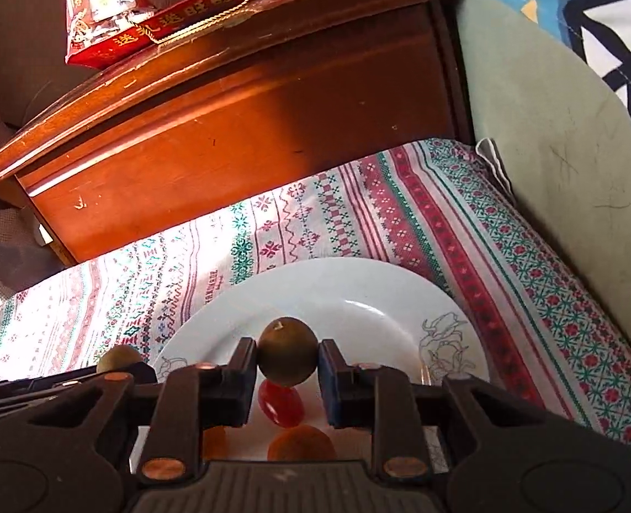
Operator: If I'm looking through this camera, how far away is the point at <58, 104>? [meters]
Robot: 0.394 m
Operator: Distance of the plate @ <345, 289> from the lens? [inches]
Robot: 10.2 in
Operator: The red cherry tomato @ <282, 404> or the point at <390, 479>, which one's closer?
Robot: the point at <390, 479>
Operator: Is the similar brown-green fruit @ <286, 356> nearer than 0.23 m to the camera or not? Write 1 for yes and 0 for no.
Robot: 1
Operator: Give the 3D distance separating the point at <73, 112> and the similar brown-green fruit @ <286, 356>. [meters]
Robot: 0.295 m
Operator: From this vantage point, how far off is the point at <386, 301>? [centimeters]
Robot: 24.0 cm
